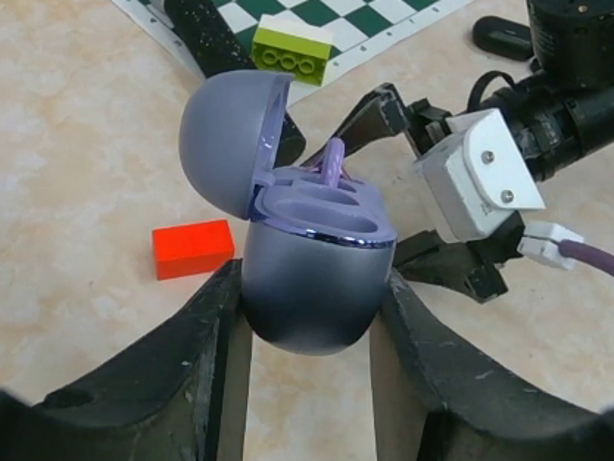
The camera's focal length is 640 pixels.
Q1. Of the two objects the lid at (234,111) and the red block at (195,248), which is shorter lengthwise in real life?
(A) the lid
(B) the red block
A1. A

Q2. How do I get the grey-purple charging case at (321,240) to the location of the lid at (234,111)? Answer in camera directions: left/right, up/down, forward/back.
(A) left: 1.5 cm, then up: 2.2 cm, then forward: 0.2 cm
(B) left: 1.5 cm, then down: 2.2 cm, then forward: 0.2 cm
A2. A

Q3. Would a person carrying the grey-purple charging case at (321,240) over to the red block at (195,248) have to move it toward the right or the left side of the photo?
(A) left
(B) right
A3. A

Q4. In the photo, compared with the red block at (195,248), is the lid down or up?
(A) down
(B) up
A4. B

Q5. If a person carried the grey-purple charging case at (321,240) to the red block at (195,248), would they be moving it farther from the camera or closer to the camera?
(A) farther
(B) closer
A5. A

